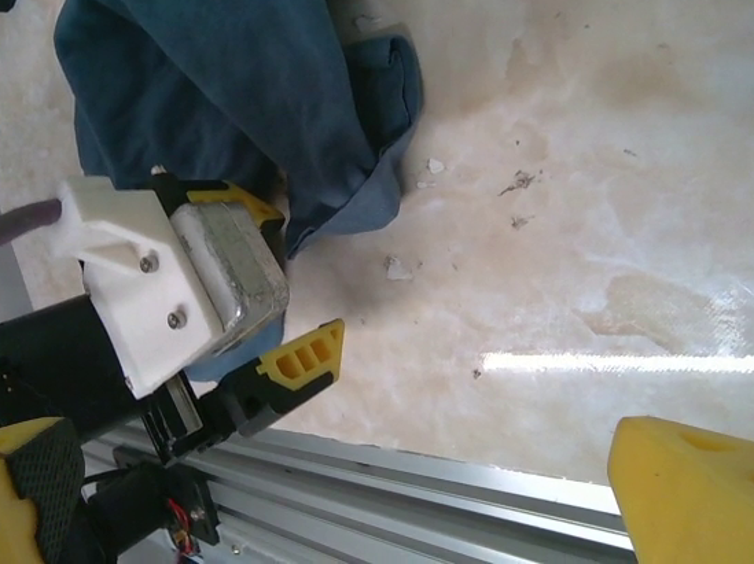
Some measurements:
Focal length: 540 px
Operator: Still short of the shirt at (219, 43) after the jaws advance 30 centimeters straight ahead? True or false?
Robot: False.
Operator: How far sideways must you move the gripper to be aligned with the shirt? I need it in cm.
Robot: Left 5.4 centimeters.
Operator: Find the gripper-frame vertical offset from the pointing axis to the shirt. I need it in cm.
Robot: Up 4.8 centimeters.
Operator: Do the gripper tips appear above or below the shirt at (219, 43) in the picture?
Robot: Below.
